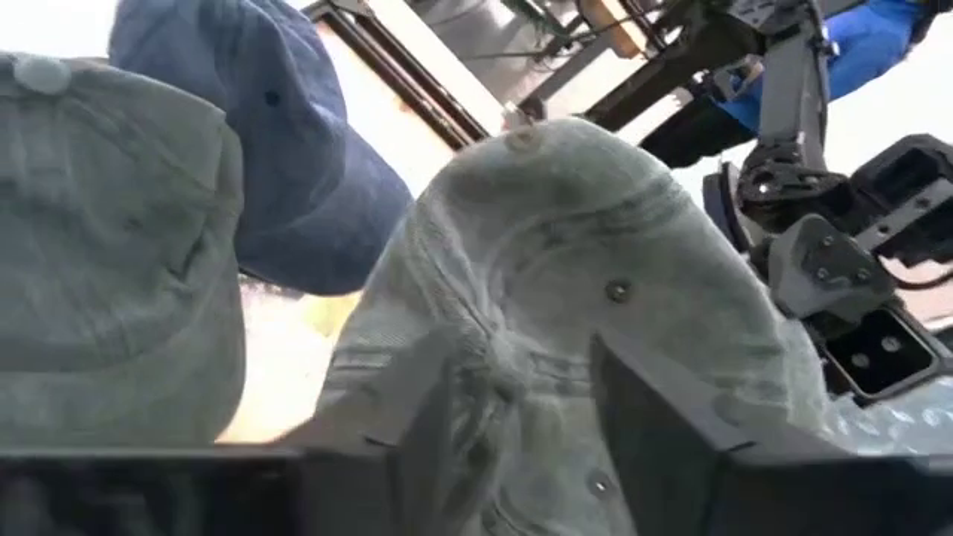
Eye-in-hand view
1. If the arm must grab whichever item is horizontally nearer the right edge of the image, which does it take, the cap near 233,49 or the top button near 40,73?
the cap
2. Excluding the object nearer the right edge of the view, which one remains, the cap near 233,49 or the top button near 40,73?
the top button
